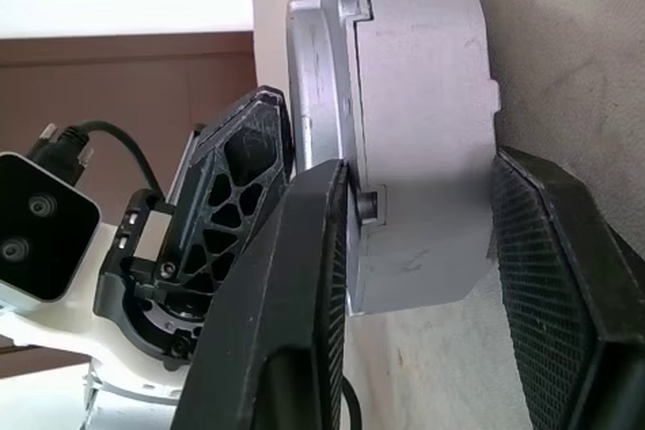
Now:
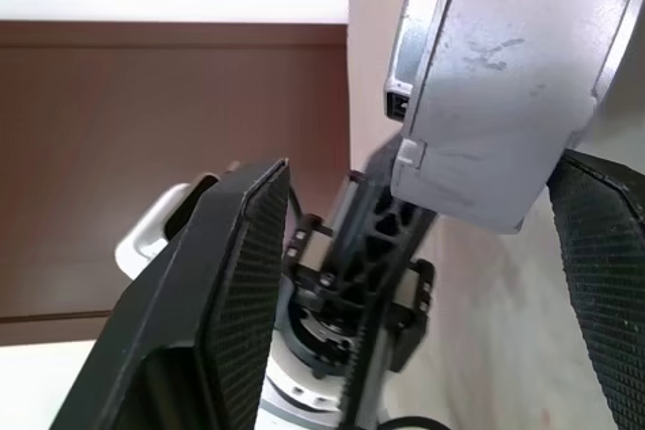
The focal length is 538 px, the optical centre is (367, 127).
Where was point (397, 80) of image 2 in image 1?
moved
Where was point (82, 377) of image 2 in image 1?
on the gripper
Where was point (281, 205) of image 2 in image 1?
on the gripper
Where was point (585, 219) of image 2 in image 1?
on the gripper
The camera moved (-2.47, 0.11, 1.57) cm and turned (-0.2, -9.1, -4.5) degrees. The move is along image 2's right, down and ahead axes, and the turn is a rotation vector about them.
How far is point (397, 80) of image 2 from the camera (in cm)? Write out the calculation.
In image 1: it moved, so can't triangulate
Estimated depth ~ 9.0 cm
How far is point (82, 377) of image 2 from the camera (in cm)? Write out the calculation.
In image 1: it moves with the camera, so can't triangulate
Estimated depth ~ 5.7 cm
